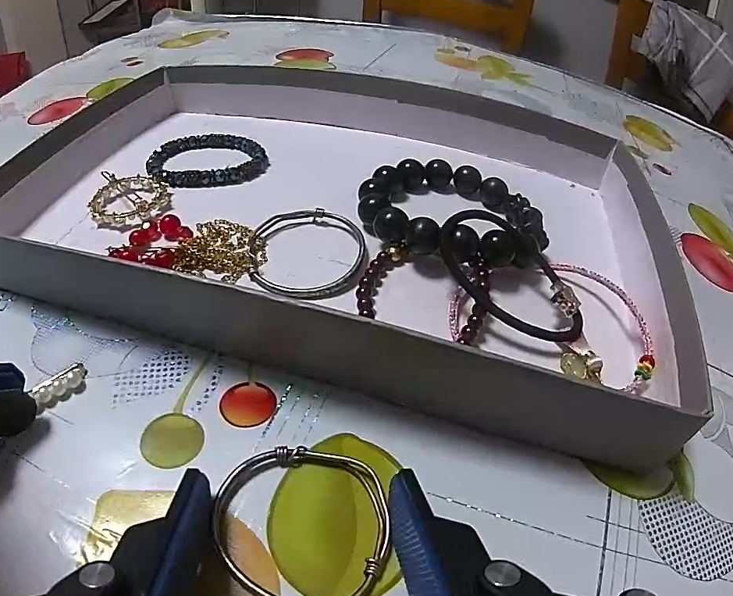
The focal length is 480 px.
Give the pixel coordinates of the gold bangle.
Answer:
(301, 532)

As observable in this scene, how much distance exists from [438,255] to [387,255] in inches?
0.78

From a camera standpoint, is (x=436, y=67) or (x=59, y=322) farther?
(x=436, y=67)

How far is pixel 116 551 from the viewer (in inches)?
2.94

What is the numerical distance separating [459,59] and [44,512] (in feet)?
1.668

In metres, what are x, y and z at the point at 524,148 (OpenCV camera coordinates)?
(0.094, -0.089, 0.263)

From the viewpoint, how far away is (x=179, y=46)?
45.1cm

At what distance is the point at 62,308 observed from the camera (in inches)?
6.36

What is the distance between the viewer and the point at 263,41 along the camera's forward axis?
18.14 inches

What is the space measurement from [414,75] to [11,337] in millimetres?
371

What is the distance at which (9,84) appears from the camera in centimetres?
158.0

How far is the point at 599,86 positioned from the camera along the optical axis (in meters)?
0.475

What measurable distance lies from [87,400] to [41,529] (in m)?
0.046

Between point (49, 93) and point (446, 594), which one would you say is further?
point (49, 93)

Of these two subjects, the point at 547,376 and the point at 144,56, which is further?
the point at 144,56

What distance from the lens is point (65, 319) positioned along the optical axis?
0.518 ft

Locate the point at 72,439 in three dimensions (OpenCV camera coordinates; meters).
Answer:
(-0.089, 0.042, 0.123)

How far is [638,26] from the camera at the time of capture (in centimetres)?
82.6
